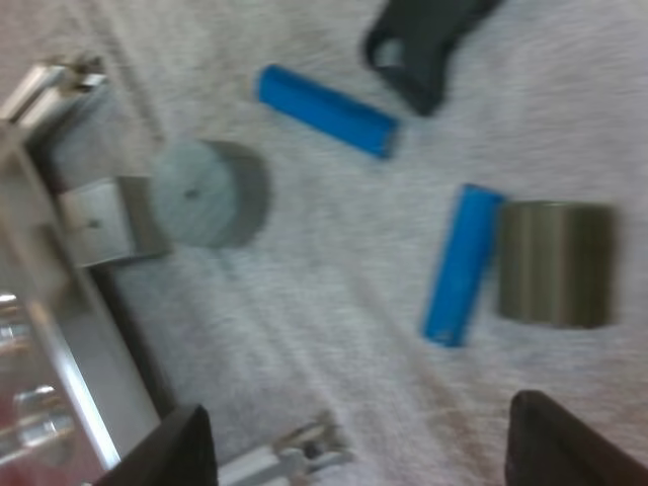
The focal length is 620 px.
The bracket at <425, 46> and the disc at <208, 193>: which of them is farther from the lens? The farther one is the disc.
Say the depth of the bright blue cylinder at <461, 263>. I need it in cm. Depth: 23.8 cm.
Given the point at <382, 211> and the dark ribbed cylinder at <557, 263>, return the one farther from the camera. It would be the point at <382, 211>.
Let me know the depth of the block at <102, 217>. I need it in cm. Close to 30.5 cm.
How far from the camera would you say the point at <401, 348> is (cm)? Looks like 26.9 cm.
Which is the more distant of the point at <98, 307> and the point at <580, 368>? The point at <98, 307>, by depth.
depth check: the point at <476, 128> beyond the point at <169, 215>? No.
